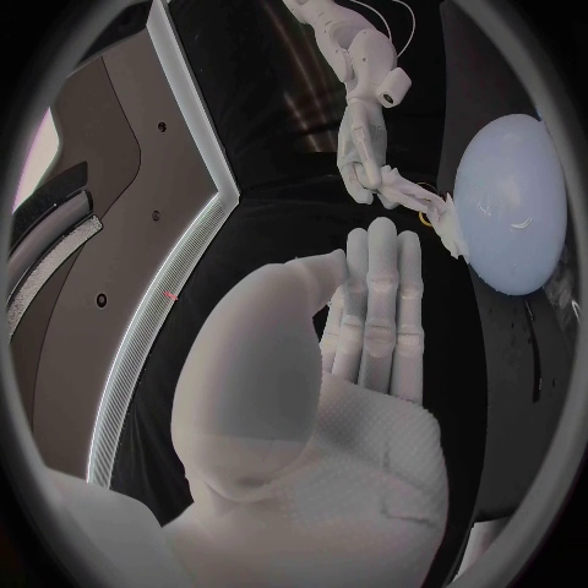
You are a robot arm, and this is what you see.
The camera sees the surface at x=186, y=268 at a depth of 116 cm.
From the viewpoint of this photo, the surface at x=306, y=142 is 104 cm away.
The z-distance from the camera to the surface at x=281, y=201 is 127 cm.
The camera sees the surface at x=282, y=216 at a depth of 116 cm.
A straight line from the surface at x=186, y=268 to the surface at x=230, y=131 would be 102 cm long.
From the viewpoint of this photo, the surface at x=301, y=191 is 120 cm away.
